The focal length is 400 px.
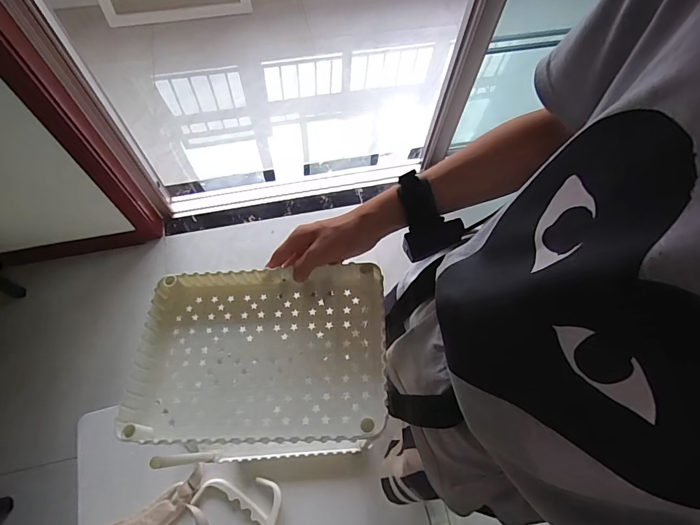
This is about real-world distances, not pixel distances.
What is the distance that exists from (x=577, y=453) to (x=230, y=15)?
2632 mm

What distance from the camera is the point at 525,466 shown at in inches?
12.98

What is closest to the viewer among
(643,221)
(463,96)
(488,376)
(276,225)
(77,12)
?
(643,221)

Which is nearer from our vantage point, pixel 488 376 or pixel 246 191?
pixel 488 376

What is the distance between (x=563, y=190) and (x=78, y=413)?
5.562 feet

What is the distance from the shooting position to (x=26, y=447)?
1306mm

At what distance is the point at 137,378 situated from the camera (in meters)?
0.47

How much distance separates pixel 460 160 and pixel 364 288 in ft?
0.62

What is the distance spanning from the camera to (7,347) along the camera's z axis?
1365 mm

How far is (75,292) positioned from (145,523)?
3.358 feet

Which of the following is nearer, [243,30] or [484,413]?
[484,413]

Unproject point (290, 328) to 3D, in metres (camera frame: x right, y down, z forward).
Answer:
(-0.072, 0.080, 0.490)

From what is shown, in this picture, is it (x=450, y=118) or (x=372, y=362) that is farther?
(x=450, y=118)

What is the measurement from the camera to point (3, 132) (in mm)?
1096

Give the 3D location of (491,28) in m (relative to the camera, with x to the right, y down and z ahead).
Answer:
(0.431, -0.710, 1.224)

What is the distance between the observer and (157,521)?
83.7 cm

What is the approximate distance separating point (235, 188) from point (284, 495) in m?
1.25

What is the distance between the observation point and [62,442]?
136.4 cm

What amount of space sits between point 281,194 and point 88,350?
3.096 ft

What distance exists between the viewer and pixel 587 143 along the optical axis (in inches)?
10.78

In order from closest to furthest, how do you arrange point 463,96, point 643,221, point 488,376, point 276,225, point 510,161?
point 643,221
point 488,376
point 510,161
point 463,96
point 276,225

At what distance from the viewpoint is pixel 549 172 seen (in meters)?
0.31

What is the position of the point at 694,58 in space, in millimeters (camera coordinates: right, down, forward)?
(176, -104, 206)
